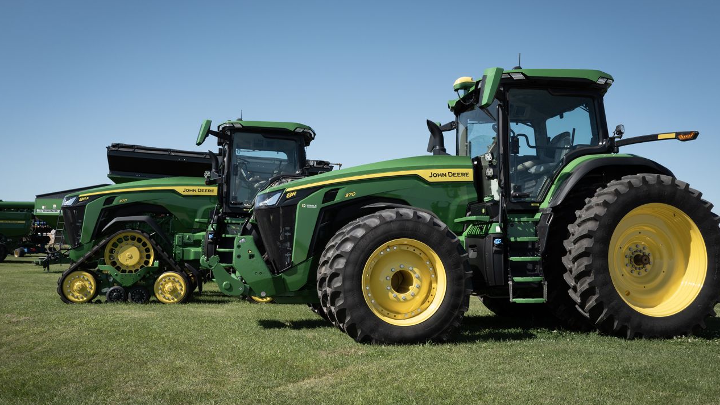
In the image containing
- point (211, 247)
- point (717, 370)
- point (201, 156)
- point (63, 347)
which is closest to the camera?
point (717, 370)

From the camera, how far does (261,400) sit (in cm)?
405

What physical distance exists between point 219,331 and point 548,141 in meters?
4.47

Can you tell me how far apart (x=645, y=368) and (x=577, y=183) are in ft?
7.73

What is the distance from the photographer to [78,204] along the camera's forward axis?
11.4 meters

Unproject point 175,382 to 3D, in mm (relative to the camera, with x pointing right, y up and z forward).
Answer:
(-1410, -1375, 4537)

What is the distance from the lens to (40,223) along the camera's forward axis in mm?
24619

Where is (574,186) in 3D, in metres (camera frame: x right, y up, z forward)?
(2.41, 0.18, 6.66)

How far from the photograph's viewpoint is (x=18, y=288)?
478 inches

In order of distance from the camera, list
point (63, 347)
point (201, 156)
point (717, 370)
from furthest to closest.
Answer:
point (201, 156) → point (63, 347) → point (717, 370)

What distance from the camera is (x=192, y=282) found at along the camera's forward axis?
1086cm

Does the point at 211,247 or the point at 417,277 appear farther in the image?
the point at 211,247

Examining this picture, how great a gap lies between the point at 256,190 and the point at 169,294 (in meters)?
2.51

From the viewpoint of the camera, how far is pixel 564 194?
6.32m

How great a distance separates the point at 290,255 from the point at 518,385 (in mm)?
3177

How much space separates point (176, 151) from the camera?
16.5 metres

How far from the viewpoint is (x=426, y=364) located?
197 inches

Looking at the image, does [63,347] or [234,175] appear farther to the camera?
[234,175]

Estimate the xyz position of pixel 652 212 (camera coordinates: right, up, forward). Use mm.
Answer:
(3251, -111, 6587)

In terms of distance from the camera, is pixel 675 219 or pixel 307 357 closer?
pixel 307 357

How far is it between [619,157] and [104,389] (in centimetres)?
560

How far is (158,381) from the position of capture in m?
4.57

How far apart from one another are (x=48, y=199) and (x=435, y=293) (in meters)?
19.3
